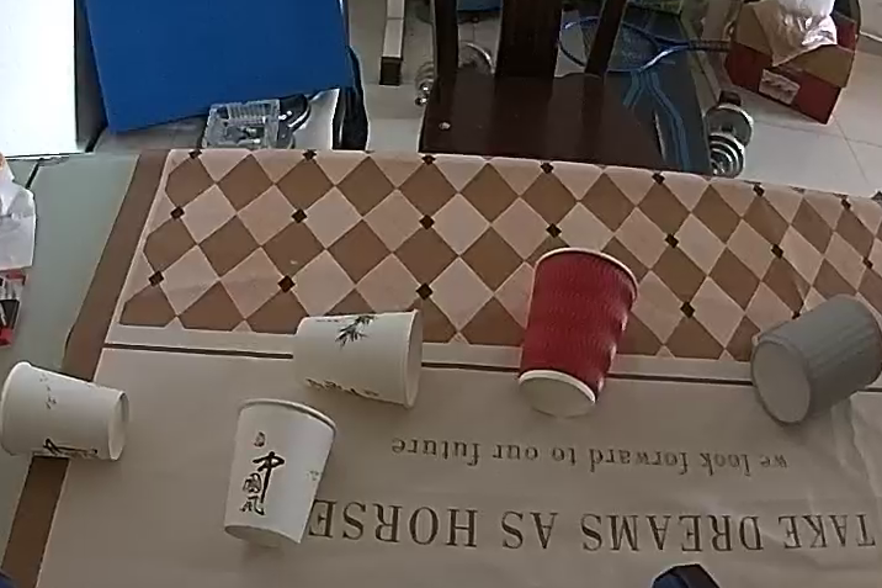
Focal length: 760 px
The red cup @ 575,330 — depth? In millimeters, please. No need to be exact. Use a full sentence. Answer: The red cup @ 575,330 sits 543 mm from the camera.
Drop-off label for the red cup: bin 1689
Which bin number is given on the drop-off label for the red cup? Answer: The label gives bin 1689 for the red cup.
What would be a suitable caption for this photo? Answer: Several paper cups are scattered across a table covered with a diamond-patterned cloth.
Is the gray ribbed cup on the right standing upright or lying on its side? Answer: Lying on its side
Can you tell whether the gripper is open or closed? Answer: No, too little of the gripper is visible to tell whether it is open or closed.
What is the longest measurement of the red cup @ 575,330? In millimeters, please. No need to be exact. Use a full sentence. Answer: Lengthwise, the red cup @ 575,330 comes in at around 130 mm.
